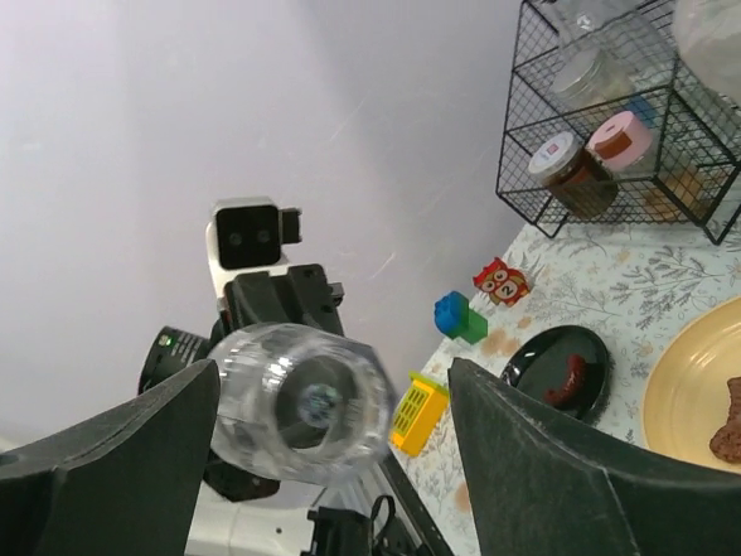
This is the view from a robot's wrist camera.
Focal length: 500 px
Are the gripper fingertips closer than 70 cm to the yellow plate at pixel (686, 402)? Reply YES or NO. YES
